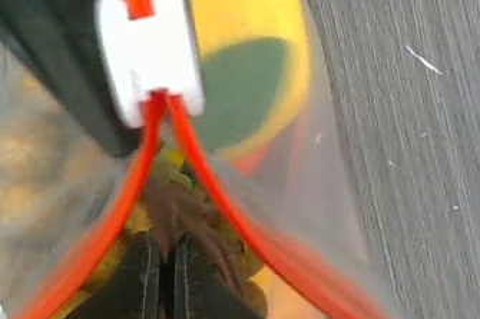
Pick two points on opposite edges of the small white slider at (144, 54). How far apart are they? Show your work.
True span ≈ 1.1 cm
Endpoints: (103, 64), (194, 44)
Apparent span = √((194 - 103)² + (64 - 44)²) = 93 px
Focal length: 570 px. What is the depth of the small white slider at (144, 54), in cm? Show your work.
Depth = focal length × true span / apparent span = 570 × 1.1 / 93 = 6.7 cm
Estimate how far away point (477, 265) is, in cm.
30.3
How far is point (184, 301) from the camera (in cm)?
9.9
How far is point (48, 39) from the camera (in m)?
0.074
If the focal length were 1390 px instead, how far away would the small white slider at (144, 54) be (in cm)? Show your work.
Depth = focal length × true span / apparent span = 1390 × 1.1 / 93 = 16.4 cm
